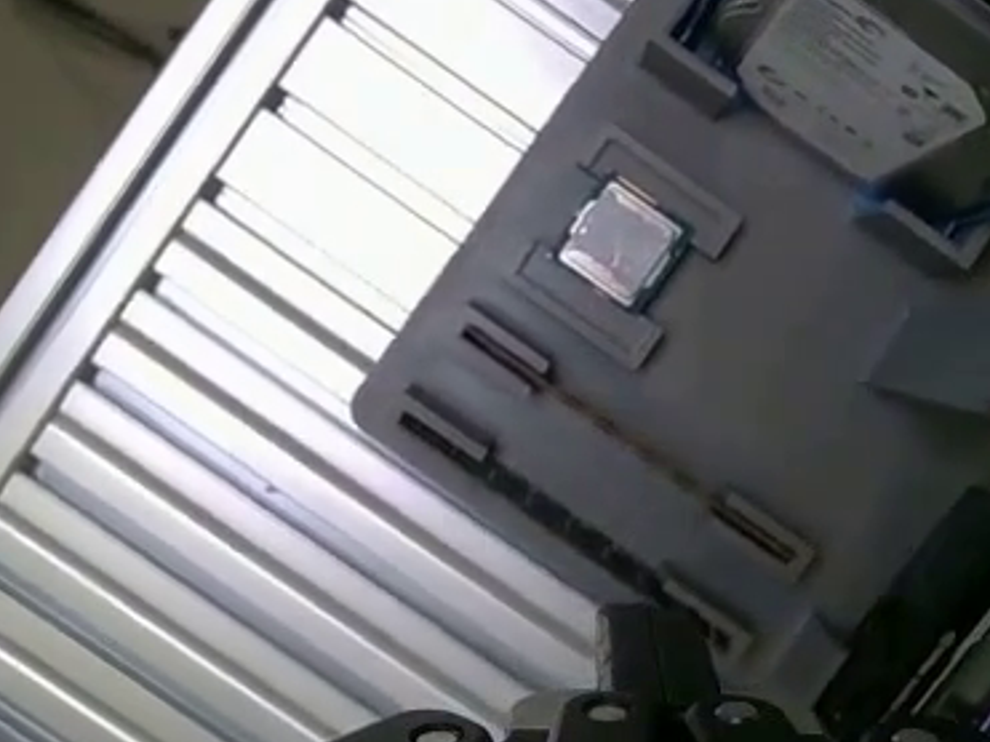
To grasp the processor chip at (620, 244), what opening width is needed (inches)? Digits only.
1.4
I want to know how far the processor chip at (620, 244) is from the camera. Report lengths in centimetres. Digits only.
35.7
